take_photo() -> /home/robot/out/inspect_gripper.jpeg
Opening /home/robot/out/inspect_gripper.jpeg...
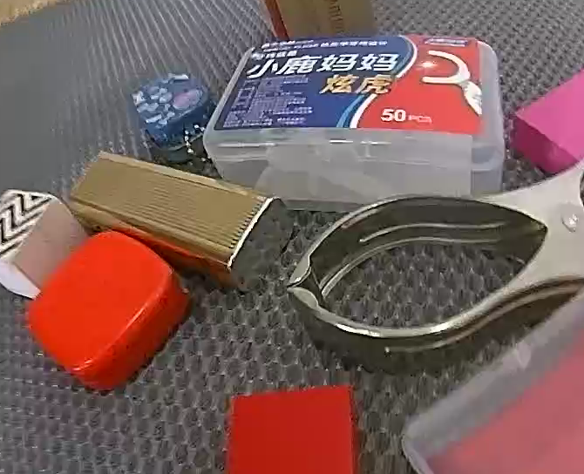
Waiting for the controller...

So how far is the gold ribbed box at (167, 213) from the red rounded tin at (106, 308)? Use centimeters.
About 3.3 cm
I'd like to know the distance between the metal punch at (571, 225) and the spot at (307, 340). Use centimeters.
About 7.4 cm
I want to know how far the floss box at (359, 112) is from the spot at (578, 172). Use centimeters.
About 6.1 cm
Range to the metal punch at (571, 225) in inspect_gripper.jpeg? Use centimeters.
About 12.1 cm
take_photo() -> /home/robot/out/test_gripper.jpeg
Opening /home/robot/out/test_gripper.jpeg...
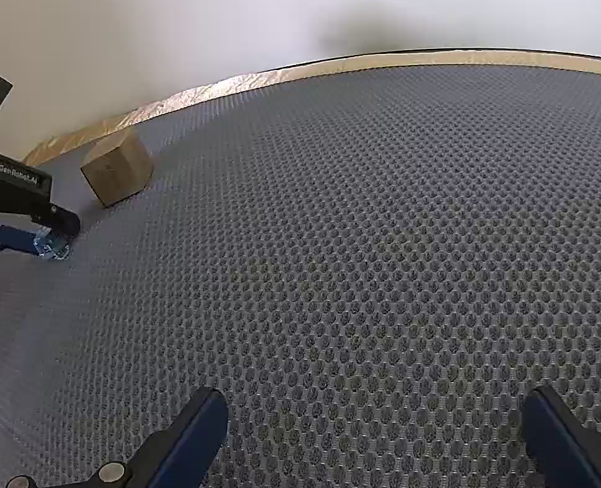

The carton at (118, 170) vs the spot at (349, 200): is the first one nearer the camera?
No
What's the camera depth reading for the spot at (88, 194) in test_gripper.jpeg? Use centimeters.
About 37.8 cm
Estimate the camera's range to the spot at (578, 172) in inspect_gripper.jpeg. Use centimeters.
About 12.8 cm
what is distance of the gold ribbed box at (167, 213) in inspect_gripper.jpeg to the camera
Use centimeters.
About 15.5 cm
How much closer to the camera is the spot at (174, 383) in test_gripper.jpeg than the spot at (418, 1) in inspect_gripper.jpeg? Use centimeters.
6.2 cm
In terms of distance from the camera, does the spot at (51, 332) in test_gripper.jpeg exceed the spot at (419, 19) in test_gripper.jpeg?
No
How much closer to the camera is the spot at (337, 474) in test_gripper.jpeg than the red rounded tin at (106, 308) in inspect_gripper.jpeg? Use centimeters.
2.4 cm
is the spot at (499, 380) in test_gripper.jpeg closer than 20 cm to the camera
Yes
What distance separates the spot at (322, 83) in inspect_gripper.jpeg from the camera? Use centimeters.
About 15.5 cm
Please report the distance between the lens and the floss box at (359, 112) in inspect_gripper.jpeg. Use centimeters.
About 14.4 cm
